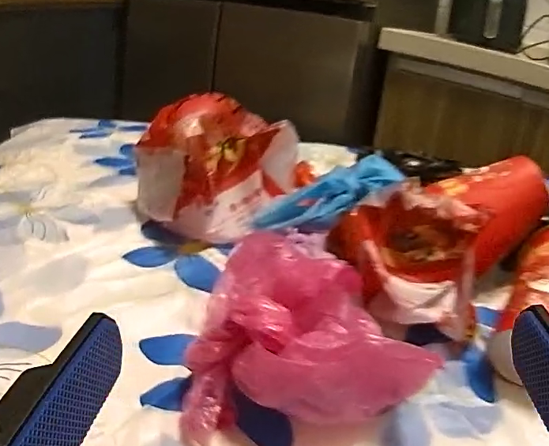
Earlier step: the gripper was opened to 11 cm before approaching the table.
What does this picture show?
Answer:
A gripper's view of a table with a blue-flowered white tablecloth, holding a crumpled pink bag, red and white packages and something blue, with dark cabinets or appliances behind.
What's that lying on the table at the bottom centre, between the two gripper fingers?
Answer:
It's a crumpled pink plastic bag.
In terms of distance to the camera, which is greater: point 277,31 or point 266,432? Answer in a sentence.
Answer:
From the camera's viewpoint, the farther of point 277,31 and point 266,432 is point 277,31.
depth of the pink plastic bag at 299,352
Answer in a sentence.
Answer:
The camera is separated from the pink plastic bag at 299,352 by 6.8 inches.
I want the depth gap: how far behind point 50,442 is point 291,289? Answer in a sentence.
Answer:
How much farther point 291,289 is than point 50,442 from the camera: 4.6 inches.
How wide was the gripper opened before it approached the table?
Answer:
11 cm
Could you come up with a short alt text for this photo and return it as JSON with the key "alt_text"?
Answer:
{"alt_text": "Crumpled plastic bags and red packages on a table with a blue-flowered cloth, seen between two gripper fingers"}
Any idea how far point 50,442 is from point 291,289? Answer in a sentence.
Answer:
The segment joining point 50,442 and point 291,289 has a length of 5.0 inches.
